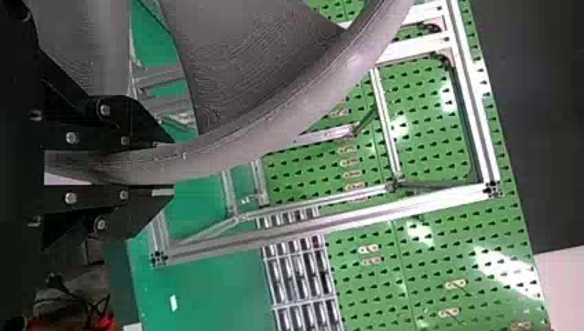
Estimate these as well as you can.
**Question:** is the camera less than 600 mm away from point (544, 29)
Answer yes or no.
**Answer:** No.

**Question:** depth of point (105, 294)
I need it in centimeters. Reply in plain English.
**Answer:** Seen from the camera, point (105, 294) lies at a depth of 87.1 cm.

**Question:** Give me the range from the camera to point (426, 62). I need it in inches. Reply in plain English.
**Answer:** The range from the camera to point (426, 62) is 46.9 in.

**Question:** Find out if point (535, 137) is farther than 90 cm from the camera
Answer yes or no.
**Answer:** Yes.

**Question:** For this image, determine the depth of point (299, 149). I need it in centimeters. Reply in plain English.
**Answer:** Point (299, 149) is at a depth of 120.5 cm.

